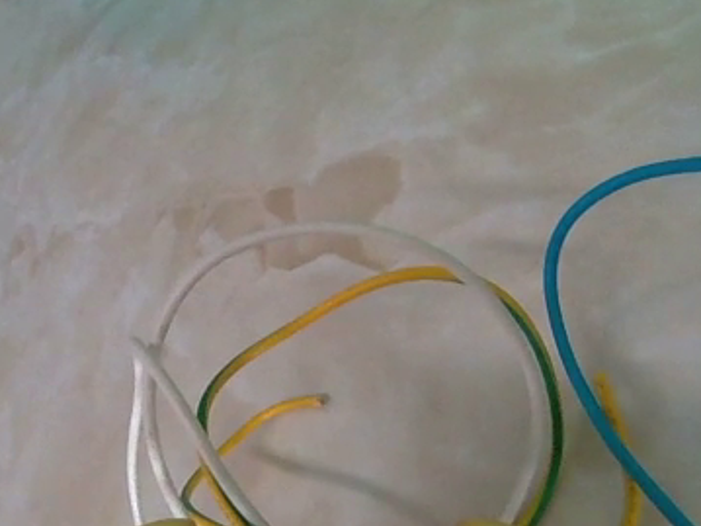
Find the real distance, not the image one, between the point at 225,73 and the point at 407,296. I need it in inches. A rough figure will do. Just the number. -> 4
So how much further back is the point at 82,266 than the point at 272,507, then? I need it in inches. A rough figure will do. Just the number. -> 3
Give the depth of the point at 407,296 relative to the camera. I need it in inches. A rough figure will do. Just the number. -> 6
